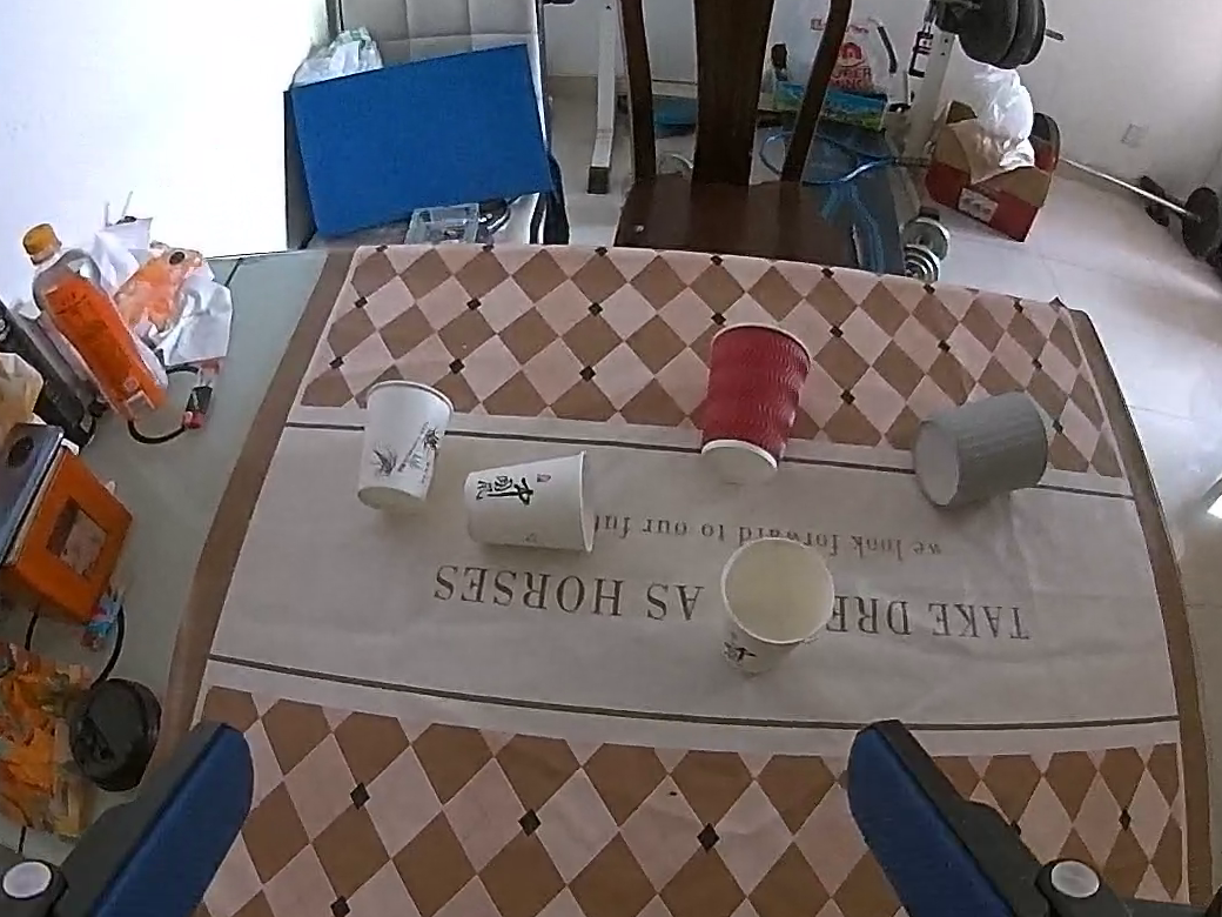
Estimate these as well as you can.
Which half, bottom or top, does the grey ribbed cup at pixel <975, 452> occupy after the frame is given a three-quarter turn clockwise? Answer: top
If the white cup at pixel <518, 504> and the grey ribbed cup at pixel <975, 452> traded places, would the grey ribbed cup at pixel <975, 452> end up to the left or right of the white cup at pixel <518, 504>? Answer: left
